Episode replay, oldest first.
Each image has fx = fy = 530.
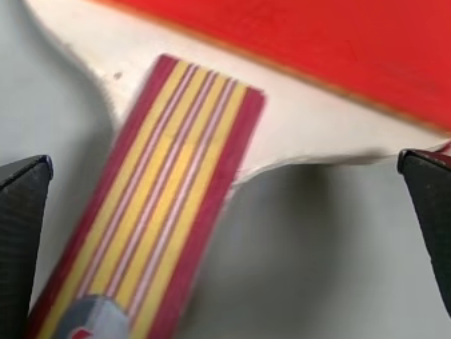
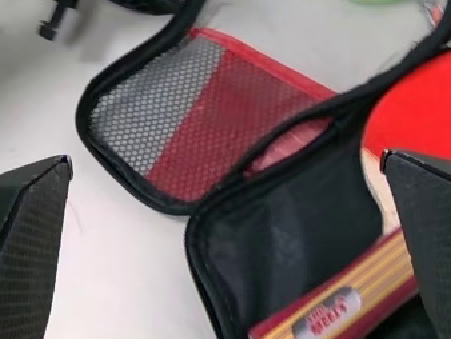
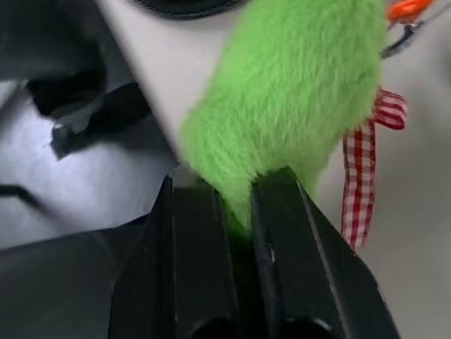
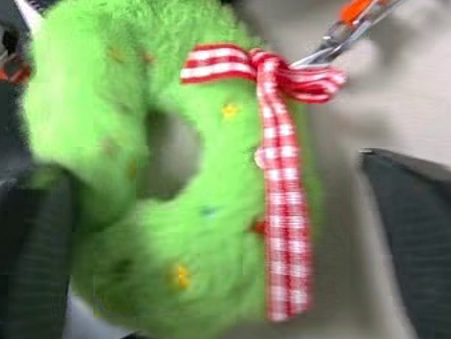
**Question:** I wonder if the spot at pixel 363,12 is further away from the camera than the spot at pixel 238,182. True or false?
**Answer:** true

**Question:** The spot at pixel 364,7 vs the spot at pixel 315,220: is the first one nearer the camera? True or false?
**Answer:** false

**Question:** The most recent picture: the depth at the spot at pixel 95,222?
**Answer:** The spot at pixel 95,222 sits about 9cm away.

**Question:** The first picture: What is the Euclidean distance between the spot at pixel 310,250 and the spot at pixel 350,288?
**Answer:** Roughly 1cm in a straight line.

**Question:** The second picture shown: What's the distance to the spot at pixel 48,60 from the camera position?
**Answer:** It's roughly 40cm from the lens.

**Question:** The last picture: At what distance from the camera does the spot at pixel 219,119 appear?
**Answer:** I'd say 11cm.

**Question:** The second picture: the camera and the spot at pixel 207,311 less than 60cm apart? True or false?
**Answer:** true

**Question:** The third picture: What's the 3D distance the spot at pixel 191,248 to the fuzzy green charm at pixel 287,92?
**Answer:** Roughly 3cm in a straight line.

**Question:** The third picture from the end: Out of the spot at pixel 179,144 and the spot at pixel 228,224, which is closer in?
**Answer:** The spot at pixel 228,224 is nearer the lens.

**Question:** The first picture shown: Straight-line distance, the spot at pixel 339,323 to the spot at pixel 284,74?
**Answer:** Best guess: 5cm.

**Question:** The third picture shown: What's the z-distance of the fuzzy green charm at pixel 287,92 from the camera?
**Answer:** I'd say 9cm.

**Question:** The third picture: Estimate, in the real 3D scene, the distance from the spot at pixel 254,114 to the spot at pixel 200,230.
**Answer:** roughly 2cm

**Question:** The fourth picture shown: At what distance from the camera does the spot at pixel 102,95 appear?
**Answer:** Around 10cm.

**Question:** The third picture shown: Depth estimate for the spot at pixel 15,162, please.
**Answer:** Around 96cm.

